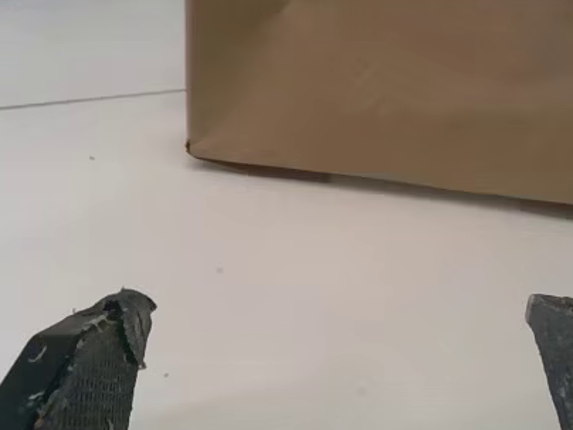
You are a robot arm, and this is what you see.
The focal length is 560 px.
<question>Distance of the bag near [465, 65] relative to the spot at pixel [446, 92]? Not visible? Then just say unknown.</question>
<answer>~1.1 cm</answer>
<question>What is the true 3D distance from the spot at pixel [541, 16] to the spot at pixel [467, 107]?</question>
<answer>~3.7 cm</answer>
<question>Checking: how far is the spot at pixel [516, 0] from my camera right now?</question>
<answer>~18.6 cm</answer>
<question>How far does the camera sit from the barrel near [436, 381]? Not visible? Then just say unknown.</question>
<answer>unknown</answer>
